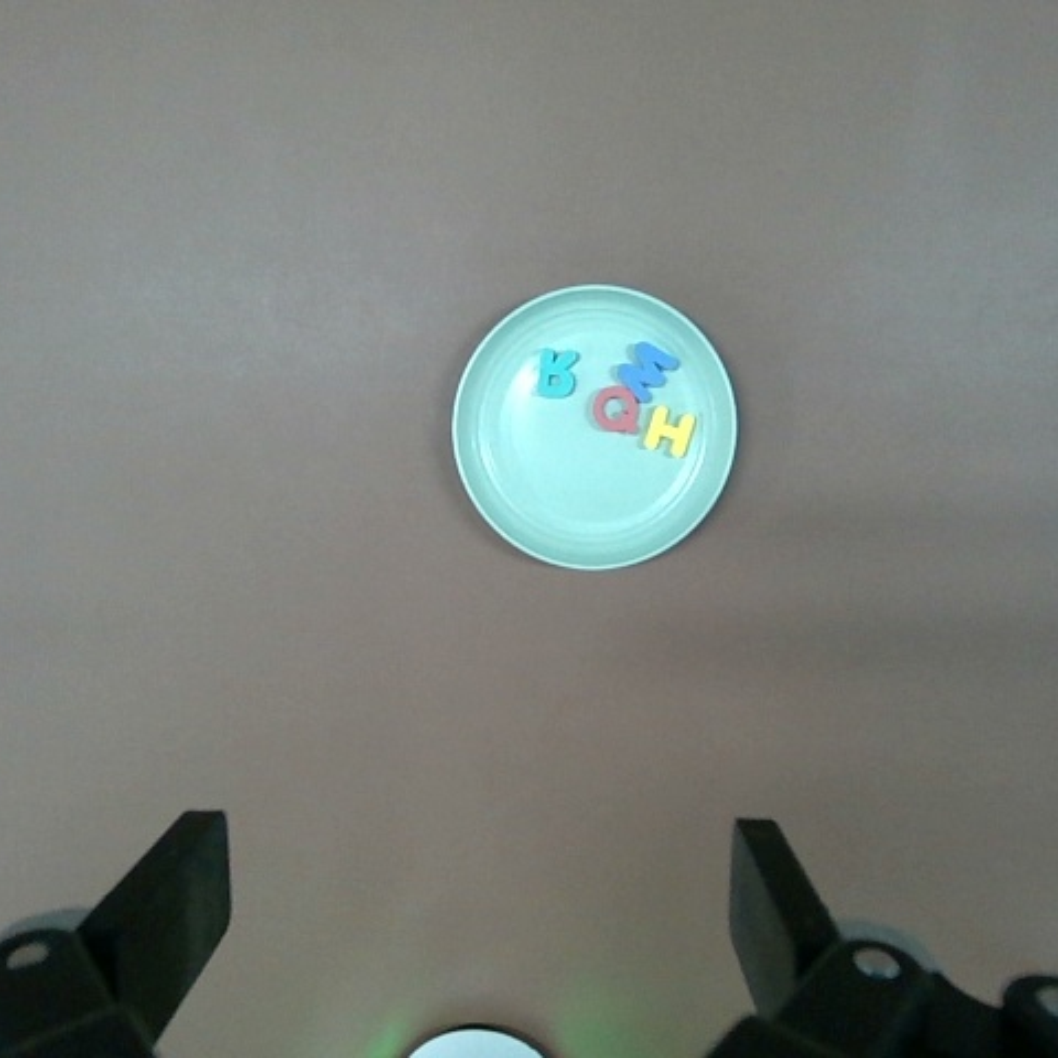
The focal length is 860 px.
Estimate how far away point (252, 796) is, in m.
0.687
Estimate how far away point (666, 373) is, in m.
0.612
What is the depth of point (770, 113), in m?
0.590
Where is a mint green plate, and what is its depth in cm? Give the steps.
Pixel: (569, 490)
Edge pixels: (494, 527), (695, 326)
Size in the image = sqrt((695 - 494)^2 + (527 - 326)^2) = 284 px
Actual size ≈ 20.1 cm
Depth = focal length * actual size / size in the image = 860 * 20.1 / 284 = 60.9 cm
